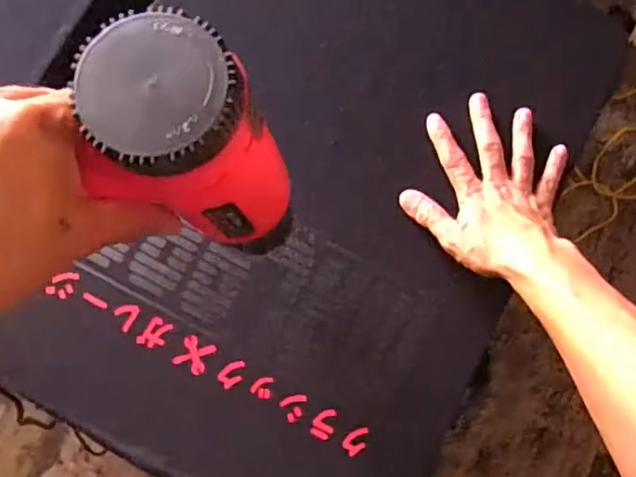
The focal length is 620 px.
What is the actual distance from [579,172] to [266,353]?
1.056 meters

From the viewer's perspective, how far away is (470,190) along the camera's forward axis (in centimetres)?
52.6

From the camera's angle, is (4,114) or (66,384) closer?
(4,114)

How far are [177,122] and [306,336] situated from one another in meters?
0.297

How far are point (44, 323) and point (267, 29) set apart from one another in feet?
1.084

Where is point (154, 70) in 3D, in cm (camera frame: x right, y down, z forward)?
(-6.7, -6.9, 27.2)

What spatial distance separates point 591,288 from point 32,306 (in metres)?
0.447

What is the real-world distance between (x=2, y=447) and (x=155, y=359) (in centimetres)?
97.3

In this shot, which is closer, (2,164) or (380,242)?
(2,164)

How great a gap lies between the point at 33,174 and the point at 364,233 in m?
0.312

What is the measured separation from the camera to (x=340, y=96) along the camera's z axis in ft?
1.928

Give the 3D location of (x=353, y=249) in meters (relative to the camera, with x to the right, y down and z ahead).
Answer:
(0.033, 0.010, 0.539)

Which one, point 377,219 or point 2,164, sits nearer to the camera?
point 2,164

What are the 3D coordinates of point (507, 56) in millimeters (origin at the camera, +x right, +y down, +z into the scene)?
(180, -171, 580)

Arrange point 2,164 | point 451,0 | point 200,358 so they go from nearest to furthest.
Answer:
point 2,164 → point 200,358 → point 451,0

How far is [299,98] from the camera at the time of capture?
592mm

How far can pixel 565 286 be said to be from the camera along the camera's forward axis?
1.357ft

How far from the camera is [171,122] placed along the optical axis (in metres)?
0.267

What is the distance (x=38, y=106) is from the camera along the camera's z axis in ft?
0.905

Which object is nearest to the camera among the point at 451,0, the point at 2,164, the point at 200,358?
the point at 2,164

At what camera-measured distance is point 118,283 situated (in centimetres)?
54.2

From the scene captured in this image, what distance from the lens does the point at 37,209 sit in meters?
0.279

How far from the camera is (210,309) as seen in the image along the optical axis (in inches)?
21.02
